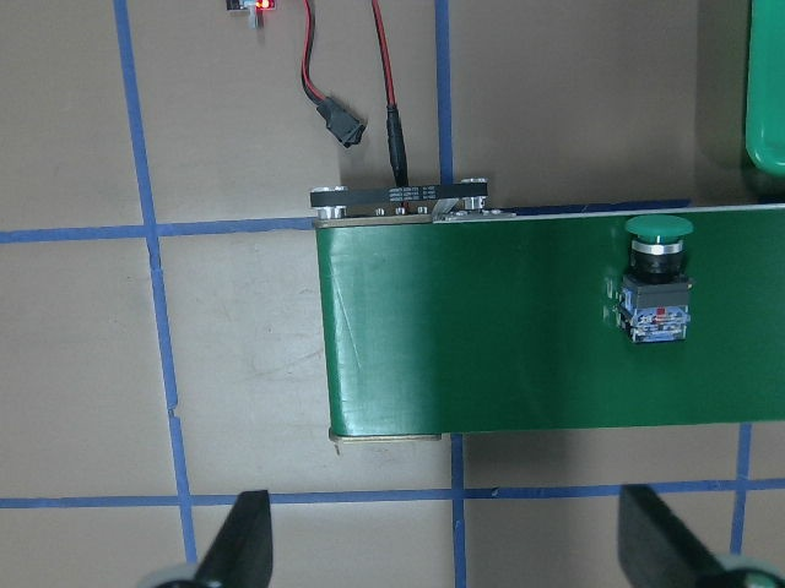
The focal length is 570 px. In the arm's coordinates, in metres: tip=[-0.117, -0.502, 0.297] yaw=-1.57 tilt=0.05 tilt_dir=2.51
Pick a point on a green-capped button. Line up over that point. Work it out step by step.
Green-capped button: at (650, 227)
Where the gripper would land: (425, 328)
Error right in the picture ~ 0.143 m
Error up in the picture ~ 0.068 m
Picture right, in the arm's axes = (cos(yaw), sin(yaw)) = (cos(-1.57), sin(-1.57)) = (0.001, -1.000)
Picture up, in the arm's axes = (-sin(yaw), cos(yaw)) = (1.000, 0.001)
Move = error right * picture right + error up * picture up = 0.143 * (0.001, -1.000) + 0.068 * (1.000, 0.001) = (0.068, -0.143) m
Goal = tip + move = (-0.117, -0.502) + (0.068, -0.143) = (-0.049, -0.645) m
Length of the move = sqrt(0.068**2 + (-0.143)**2) = 0.158 m
Lined up already (within 0.02 m)? 0.158 >= 0.02, so no
